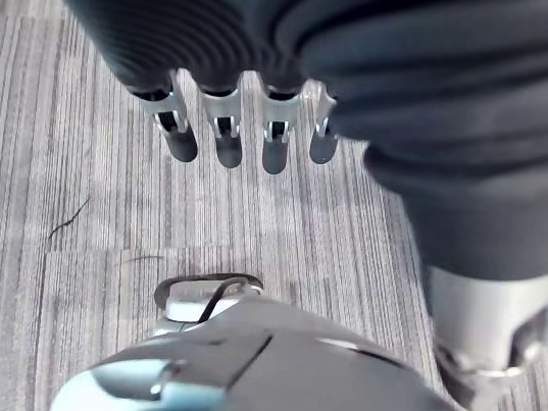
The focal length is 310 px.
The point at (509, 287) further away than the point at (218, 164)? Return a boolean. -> false
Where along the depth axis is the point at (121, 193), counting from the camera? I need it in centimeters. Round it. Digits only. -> 59
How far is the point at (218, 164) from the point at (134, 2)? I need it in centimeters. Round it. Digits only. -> 58
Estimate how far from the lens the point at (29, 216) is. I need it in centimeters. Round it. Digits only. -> 56
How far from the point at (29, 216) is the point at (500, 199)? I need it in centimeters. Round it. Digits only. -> 70
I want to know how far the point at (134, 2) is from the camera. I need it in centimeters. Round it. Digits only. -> 7
